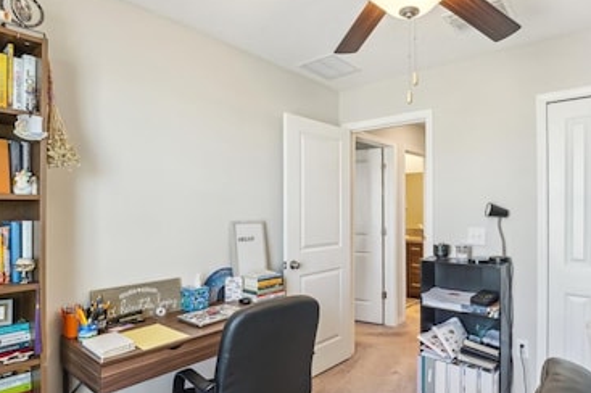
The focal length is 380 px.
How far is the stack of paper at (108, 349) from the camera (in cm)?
167.3
